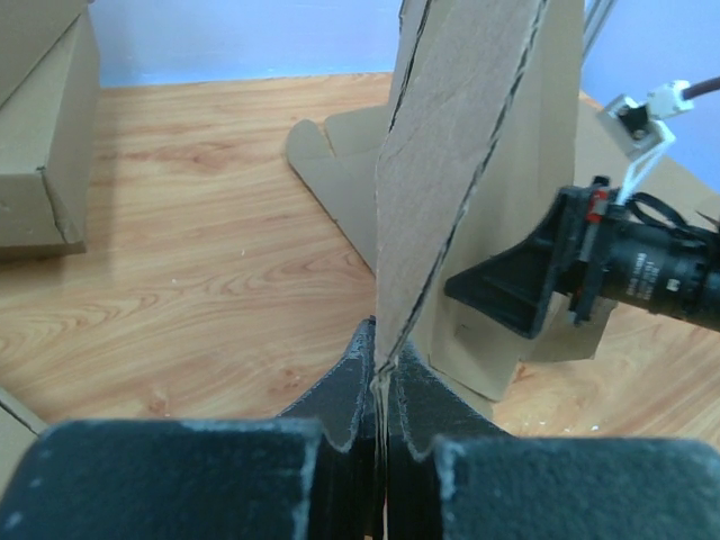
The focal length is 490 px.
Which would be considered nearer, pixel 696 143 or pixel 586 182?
pixel 586 182

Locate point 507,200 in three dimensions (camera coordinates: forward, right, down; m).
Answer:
(0.328, 0.101, -0.047)

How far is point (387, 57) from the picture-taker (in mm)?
735

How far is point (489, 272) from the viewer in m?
0.34

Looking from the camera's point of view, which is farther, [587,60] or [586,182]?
[587,60]

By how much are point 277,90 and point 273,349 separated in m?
0.40

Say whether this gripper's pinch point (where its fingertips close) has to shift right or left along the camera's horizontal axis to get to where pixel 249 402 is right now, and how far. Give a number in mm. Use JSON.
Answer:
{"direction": "left", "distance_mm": 86}

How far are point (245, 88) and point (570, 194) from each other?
19.01 inches

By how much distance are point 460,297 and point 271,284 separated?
167 mm

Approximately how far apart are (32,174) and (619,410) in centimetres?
46.2

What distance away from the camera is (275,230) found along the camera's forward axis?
1.545 ft

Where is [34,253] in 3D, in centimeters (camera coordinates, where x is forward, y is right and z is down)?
(39.9, -25.9, -1.3)

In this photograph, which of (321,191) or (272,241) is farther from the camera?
(321,191)

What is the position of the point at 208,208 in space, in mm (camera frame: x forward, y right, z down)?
(474, -144, -58)

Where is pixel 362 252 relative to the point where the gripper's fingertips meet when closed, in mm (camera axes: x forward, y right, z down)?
(320, -4, -36)

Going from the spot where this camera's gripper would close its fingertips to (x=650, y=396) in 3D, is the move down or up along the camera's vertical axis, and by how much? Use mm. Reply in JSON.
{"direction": "down", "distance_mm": 94}

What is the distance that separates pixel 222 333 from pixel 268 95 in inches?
14.53

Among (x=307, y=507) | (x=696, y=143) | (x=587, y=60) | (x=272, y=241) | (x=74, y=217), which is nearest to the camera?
(x=307, y=507)

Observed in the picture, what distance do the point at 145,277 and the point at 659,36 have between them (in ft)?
2.77

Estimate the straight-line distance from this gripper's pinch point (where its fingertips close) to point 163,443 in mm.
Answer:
117

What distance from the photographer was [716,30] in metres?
0.69

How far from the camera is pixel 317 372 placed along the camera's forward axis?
1.238ft

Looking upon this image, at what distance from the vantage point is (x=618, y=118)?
0.30m

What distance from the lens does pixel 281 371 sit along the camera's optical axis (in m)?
0.37

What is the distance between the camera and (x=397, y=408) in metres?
0.08

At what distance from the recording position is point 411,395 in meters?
0.09

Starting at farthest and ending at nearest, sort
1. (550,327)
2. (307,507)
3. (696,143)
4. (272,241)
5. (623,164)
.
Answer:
(696,143) > (623,164) > (272,241) > (550,327) > (307,507)
